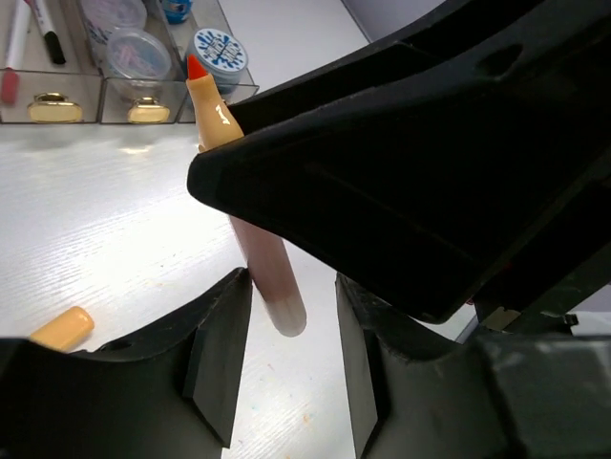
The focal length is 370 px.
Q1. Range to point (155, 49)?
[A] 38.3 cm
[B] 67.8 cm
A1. [A] 38.3 cm

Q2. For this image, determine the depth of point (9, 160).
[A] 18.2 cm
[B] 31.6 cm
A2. [B] 31.6 cm

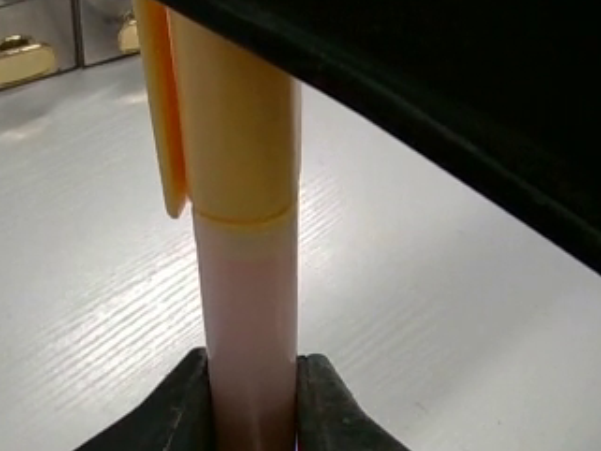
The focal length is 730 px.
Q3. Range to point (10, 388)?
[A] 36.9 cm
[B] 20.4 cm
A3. [A] 36.9 cm

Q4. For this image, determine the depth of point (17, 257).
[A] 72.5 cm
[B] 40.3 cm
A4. [B] 40.3 cm

